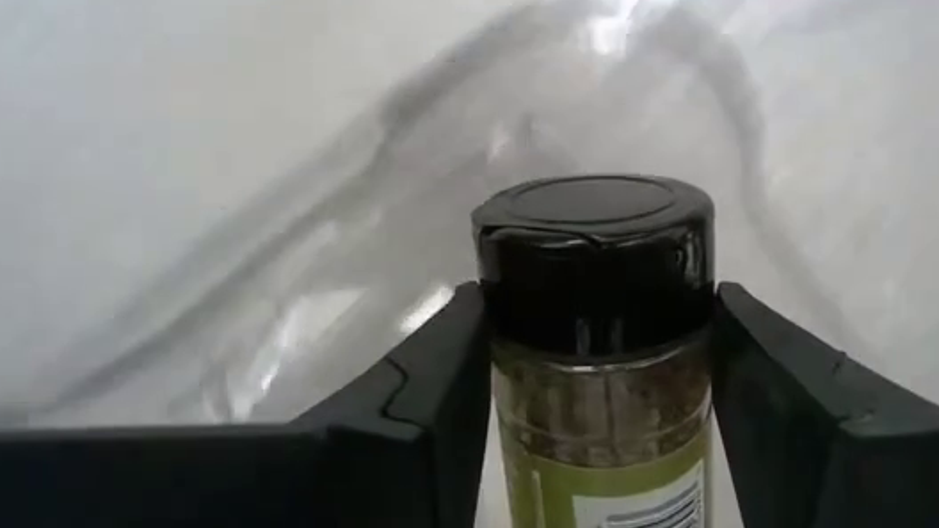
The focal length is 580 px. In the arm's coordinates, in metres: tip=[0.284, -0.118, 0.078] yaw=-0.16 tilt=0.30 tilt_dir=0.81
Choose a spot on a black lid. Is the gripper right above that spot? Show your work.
Black lid: at (594, 239)
Going straight down, the gripper lands at: (597, 317)
Offset right in the picture ≈ -0.006 m
Offset up in the picture ≈ 0.018 m
Picture right, in the arm's axes = (cos(yaw), sin(yaw)) = (cos(-0.16), sin(-0.16)) = (0.987, -0.159)
Picture up, in the arm's axes = (-sin(yaw), cos(yaw)) = (0.159, 0.987)
Move = offset right × picture right + offset up × picture up = -0.006 × (0.987, -0.159) + 0.018 × (0.159, 0.987) = (-0.003, 0.019) m
Target = tip + move = (0.284, -0.118) + (-0.003, 0.019) = (0.281, -0.099) m
Distance to move = √((-0.003)² + 0.019²) = 0.019 m
Lined up (within 0.02 m)? 0.019 < 0.02, so yes
